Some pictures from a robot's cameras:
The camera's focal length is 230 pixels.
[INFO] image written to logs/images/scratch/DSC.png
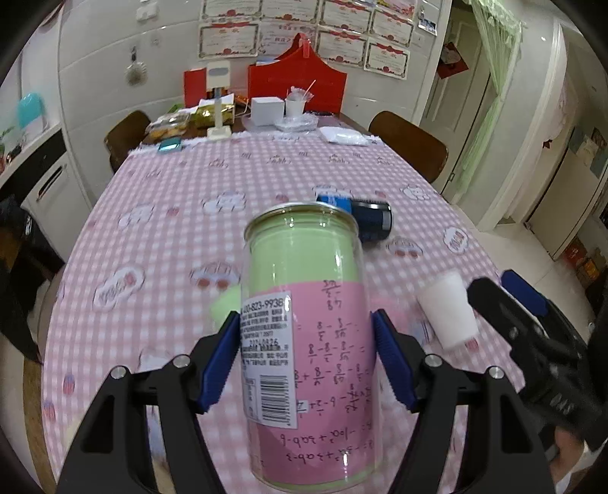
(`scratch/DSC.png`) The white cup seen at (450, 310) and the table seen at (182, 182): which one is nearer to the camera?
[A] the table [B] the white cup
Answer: [B] the white cup
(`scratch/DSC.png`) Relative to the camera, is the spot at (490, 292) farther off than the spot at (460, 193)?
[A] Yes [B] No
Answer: [B] No
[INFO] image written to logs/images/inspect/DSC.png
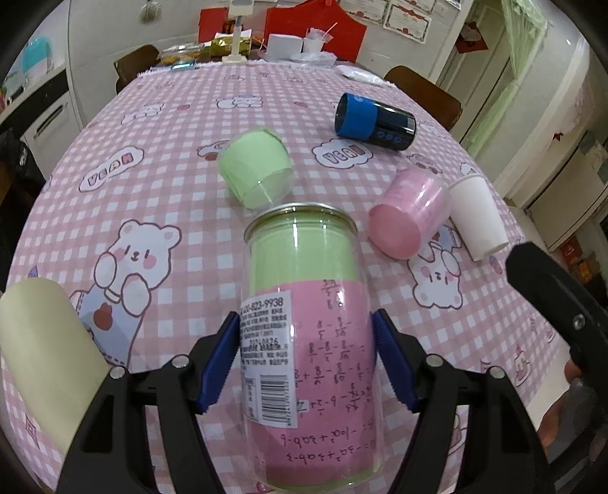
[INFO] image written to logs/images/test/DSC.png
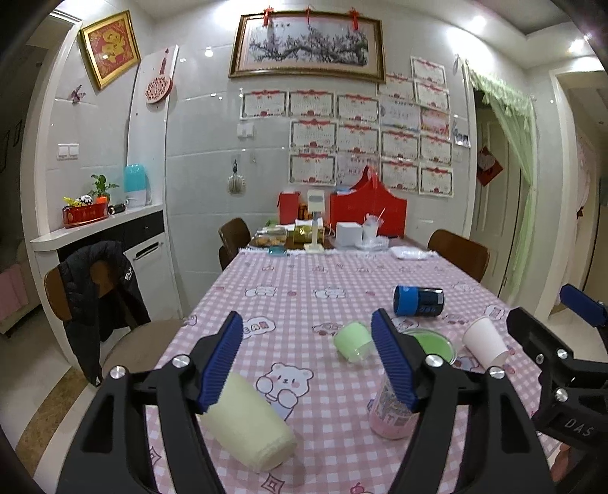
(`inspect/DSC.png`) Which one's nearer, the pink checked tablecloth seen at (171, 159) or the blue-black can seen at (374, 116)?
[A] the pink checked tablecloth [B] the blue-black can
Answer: [A] the pink checked tablecloth
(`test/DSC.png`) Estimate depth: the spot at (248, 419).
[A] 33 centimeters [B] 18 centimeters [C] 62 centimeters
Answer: [B] 18 centimeters
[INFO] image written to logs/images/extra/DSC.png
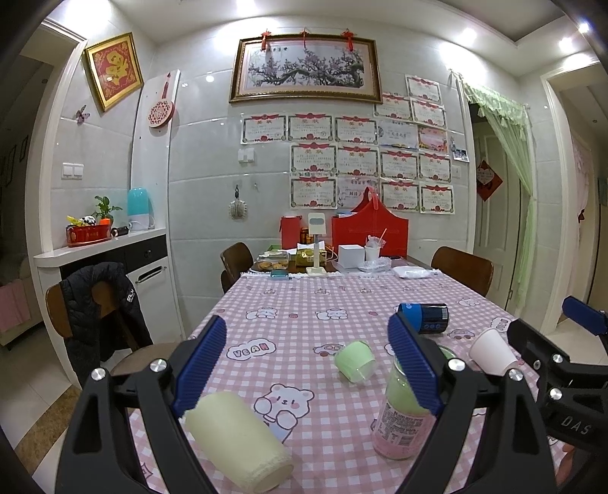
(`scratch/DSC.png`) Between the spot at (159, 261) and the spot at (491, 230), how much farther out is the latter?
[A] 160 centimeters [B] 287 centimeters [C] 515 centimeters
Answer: [A] 160 centimeters
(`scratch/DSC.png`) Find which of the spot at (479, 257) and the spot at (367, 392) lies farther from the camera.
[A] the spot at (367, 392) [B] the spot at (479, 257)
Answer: [B] the spot at (479, 257)
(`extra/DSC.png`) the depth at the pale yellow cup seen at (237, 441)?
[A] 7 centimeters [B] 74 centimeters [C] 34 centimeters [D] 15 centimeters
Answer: [D] 15 centimeters
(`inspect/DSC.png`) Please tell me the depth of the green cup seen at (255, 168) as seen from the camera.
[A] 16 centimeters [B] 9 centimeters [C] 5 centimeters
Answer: [A] 16 centimeters
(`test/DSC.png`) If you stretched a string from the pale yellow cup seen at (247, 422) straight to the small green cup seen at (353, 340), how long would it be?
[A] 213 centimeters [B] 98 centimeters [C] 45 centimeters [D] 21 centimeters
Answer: [D] 21 centimeters
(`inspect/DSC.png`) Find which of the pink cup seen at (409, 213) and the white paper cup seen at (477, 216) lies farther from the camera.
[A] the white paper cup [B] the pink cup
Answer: [A] the white paper cup
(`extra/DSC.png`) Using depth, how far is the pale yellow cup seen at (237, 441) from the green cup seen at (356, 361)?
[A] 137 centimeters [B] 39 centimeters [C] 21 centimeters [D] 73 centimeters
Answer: [C] 21 centimeters
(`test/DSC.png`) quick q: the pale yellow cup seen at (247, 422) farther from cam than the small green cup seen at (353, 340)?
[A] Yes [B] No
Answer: [B] No
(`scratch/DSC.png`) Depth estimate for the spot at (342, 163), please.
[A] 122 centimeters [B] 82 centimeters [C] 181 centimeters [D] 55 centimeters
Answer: [D] 55 centimeters
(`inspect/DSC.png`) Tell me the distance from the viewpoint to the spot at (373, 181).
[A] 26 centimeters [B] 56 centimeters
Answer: [A] 26 centimeters
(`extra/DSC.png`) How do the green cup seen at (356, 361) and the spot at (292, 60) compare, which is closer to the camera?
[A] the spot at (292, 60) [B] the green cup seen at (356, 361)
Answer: [B] the green cup seen at (356, 361)
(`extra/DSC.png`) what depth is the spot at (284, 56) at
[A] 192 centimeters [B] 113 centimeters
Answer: [B] 113 centimeters
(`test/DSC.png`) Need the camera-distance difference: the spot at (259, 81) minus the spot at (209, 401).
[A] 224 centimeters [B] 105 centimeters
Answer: [B] 105 centimeters
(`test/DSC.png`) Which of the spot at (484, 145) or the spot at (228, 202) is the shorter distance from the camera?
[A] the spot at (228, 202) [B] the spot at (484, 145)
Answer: [A] the spot at (228, 202)
